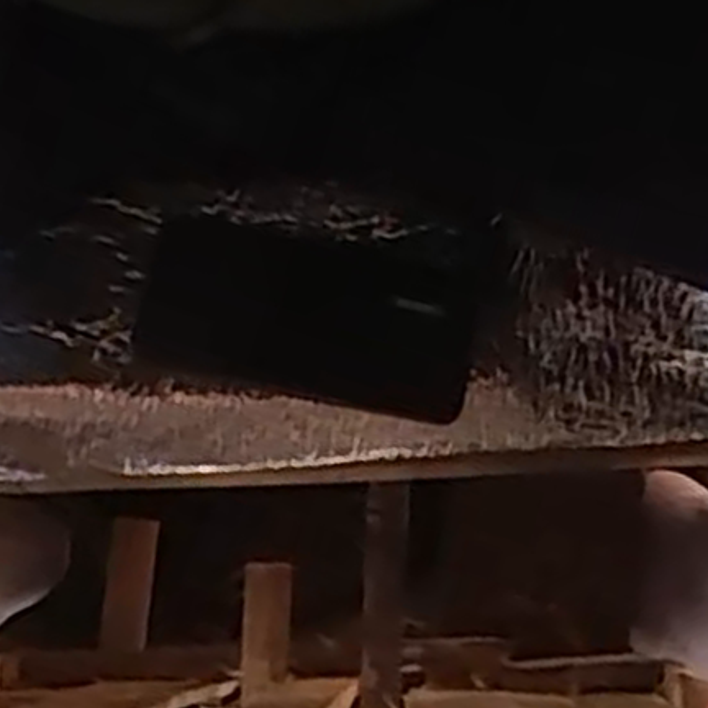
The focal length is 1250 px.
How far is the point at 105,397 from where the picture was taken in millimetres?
581

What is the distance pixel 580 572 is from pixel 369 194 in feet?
0.900

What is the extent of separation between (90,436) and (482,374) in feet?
0.622

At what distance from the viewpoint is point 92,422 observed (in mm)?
581

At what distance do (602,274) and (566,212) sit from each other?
0.117ft

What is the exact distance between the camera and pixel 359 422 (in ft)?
1.955

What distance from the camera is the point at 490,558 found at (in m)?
0.764

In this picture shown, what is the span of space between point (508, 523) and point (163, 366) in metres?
0.276

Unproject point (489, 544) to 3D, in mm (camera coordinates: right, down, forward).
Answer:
(83, 117, 768)

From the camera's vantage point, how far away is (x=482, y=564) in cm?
76.4

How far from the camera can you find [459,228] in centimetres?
62.4

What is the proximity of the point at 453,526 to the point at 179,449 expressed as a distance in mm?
242

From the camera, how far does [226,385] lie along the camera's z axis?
59.2 centimetres

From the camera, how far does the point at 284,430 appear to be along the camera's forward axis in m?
0.594

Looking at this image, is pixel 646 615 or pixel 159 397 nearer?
pixel 159 397

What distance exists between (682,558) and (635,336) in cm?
17.5

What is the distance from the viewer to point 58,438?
0.582m

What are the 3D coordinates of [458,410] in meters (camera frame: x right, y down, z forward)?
(0.049, 0.027, 0.594)

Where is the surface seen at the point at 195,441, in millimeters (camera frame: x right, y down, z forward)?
(-76, 42, 592)

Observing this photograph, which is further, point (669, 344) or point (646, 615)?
point (646, 615)
